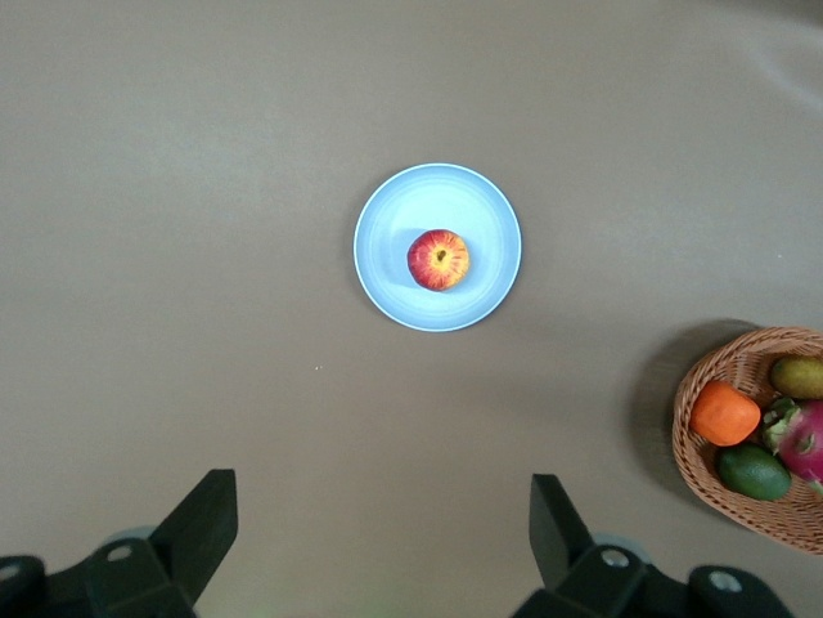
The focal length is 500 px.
Question: Should the gripper go up or down in the onboard camera view so it's aimed squarely at the apple?
Answer: up

Question: what sideways move puts the gripper in line with the apple?
Answer: right: 3.6cm

Question: What forward advance puts the fingertips level with the apple?
Answer: ~39.9cm

